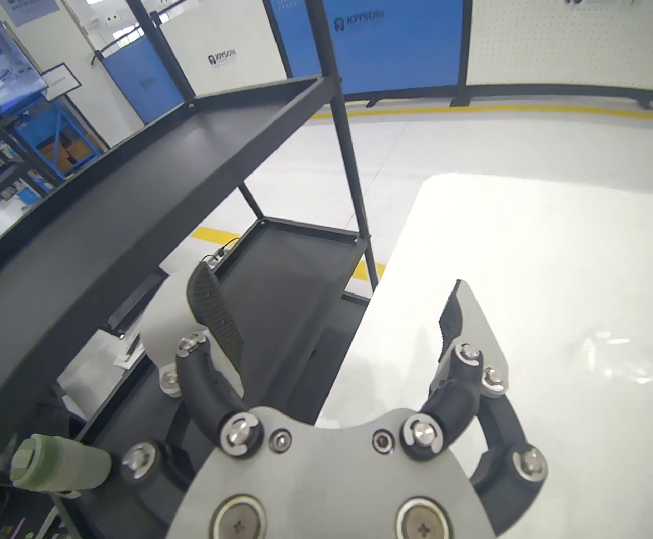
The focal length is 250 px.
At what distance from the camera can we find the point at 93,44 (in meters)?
2.734

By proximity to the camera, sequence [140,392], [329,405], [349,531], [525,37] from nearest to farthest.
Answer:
1. [349,531]
2. [329,405]
3. [140,392]
4. [525,37]

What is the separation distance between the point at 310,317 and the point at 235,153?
0.358 m

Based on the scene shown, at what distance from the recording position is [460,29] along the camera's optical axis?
58.57 inches

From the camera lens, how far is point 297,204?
58.55 inches

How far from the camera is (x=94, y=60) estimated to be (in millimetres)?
2808

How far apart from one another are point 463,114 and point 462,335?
2171 millimetres

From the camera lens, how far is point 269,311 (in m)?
0.558

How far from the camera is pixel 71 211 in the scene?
338 millimetres

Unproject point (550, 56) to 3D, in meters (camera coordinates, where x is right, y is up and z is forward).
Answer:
(1.396, 1.372, 1.371)

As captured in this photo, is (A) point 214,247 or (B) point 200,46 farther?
(B) point 200,46

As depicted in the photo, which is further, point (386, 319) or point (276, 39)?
point (276, 39)

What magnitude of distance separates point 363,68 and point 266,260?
211.7cm

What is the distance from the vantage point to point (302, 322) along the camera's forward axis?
1.699 feet

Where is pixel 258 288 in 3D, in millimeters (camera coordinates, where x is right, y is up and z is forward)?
(-186, -46, 610)

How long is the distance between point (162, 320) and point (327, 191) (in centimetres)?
151.1

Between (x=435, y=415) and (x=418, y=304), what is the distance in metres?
0.163

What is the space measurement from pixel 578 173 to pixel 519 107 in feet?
2.647

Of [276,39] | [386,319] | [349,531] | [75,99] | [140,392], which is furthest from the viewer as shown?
[75,99]

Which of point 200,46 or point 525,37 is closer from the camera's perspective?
point 525,37

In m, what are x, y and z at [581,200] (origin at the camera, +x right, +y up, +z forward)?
(0.264, 0.074, 0.241)

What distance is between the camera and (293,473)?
0.053 metres

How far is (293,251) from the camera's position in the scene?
2.166 ft
